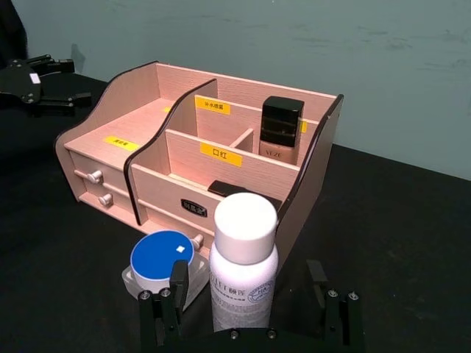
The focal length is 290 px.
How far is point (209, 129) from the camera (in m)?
0.371
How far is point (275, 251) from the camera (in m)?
0.172
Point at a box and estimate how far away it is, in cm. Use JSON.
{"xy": [169, 130], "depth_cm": 32.6}
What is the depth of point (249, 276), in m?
0.158
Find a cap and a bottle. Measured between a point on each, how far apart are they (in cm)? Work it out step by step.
Cap: at (246, 218), depth: about 15.5 cm
Bottle: at (244, 253), depth: about 15.2 cm
Gap across the image: about 1.8 cm
Depth gap = 15.5 - 15.2 = 0.3 cm
Straight-line distance = sqrt(gap across the image^2 + depth gap^2) = sqrt(1.8^2 + 0.3^2) = 1.8 cm
